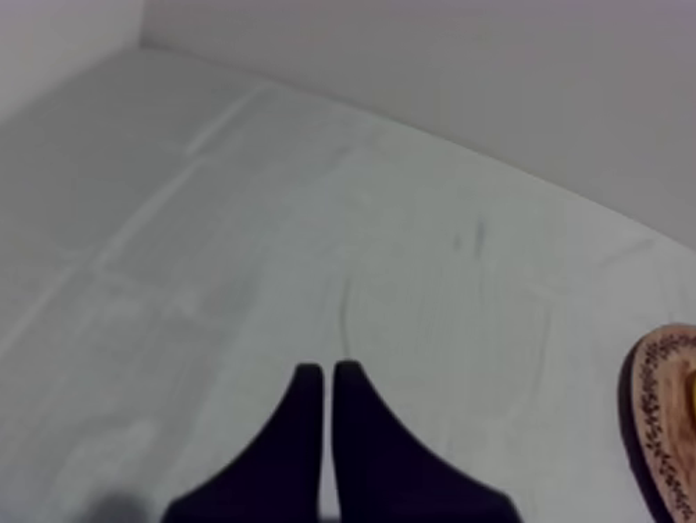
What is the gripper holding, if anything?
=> Nothing
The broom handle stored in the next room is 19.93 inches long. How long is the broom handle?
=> The broom handle is 19.93 inches long.
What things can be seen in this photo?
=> Two dark gripper fingers, a pale scuffed surface, a plain wall, and part of a round brown patterned object with a bit of yellow on it are in view.
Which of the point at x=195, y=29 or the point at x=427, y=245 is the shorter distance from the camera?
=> The point at x=427, y=245
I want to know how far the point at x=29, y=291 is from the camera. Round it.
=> 0.33m
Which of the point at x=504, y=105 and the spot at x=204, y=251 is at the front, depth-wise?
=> The spot at x=204, y=251
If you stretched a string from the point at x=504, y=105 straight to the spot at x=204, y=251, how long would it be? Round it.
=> 0.42m
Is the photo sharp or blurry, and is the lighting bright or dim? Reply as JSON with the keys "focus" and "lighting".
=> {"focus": "blurry", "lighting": "dim"}
